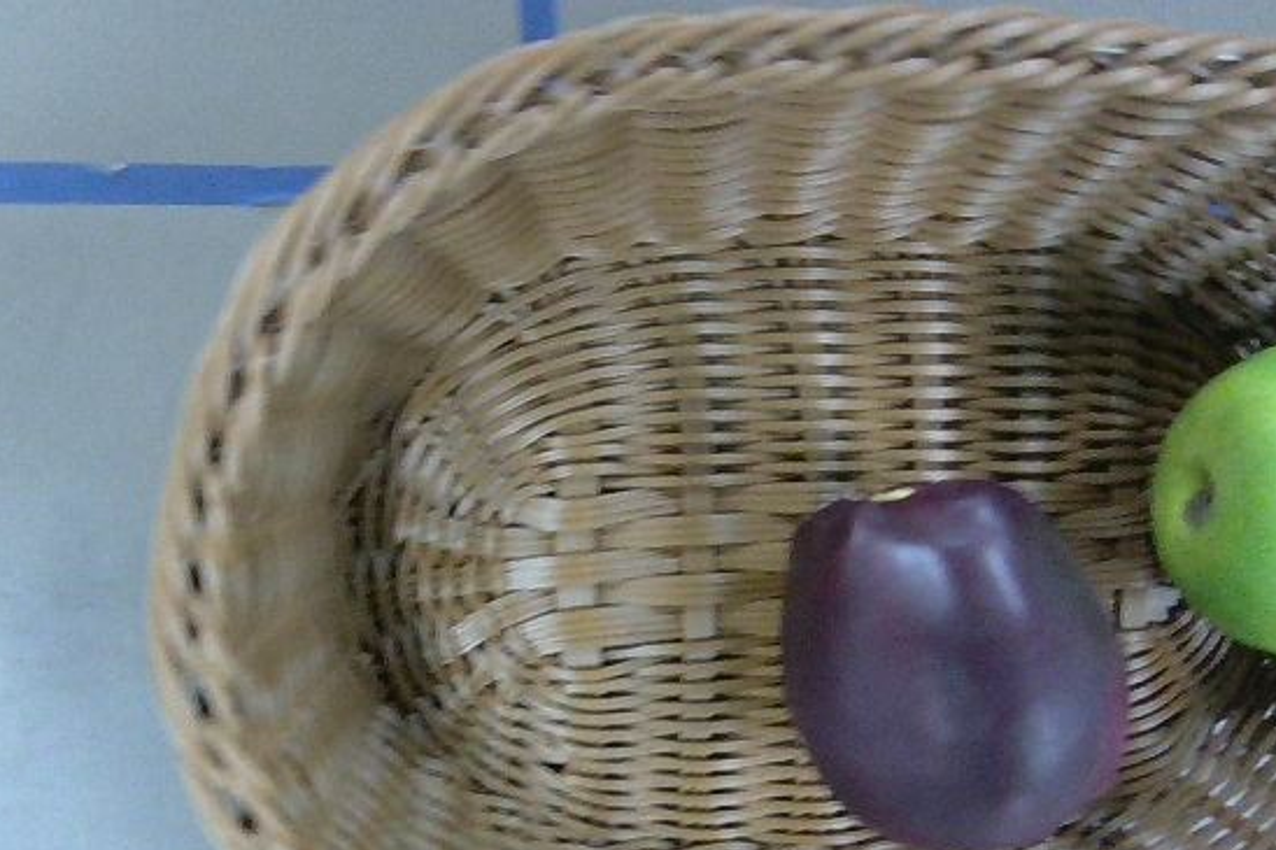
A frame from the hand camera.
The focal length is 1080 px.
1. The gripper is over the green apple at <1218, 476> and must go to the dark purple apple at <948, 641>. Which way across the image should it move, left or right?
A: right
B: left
B: left
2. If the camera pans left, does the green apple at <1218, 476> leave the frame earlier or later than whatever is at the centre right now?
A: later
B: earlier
B: earlier
